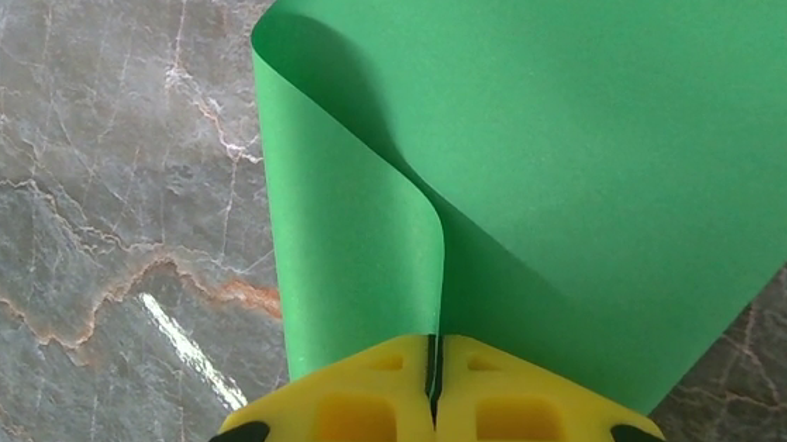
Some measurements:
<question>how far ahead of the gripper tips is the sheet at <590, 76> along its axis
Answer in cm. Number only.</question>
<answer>1.0</answer>
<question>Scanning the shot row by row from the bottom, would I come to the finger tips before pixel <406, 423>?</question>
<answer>no</answer>
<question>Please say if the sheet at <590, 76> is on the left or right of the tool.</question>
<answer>right</answer>
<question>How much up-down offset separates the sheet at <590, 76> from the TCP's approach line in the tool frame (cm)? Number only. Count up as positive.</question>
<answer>+4.7</answer>
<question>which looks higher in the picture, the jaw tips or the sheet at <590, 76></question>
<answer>the sheet at <590, 76></answer>
